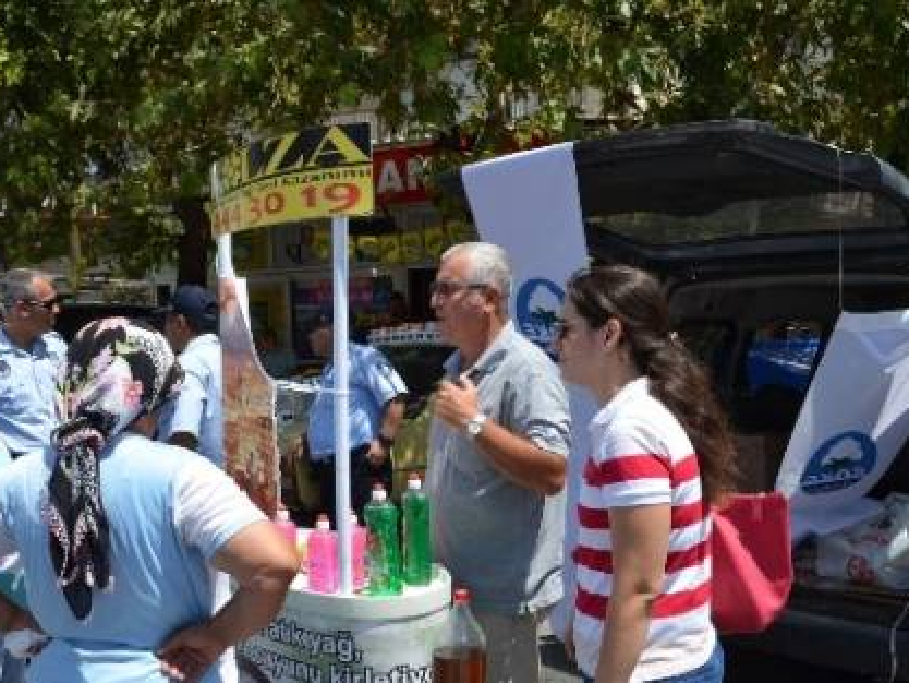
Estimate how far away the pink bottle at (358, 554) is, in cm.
351.6
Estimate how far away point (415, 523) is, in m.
3.40
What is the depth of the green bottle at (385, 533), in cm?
338.5
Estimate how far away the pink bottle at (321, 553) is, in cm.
346.3
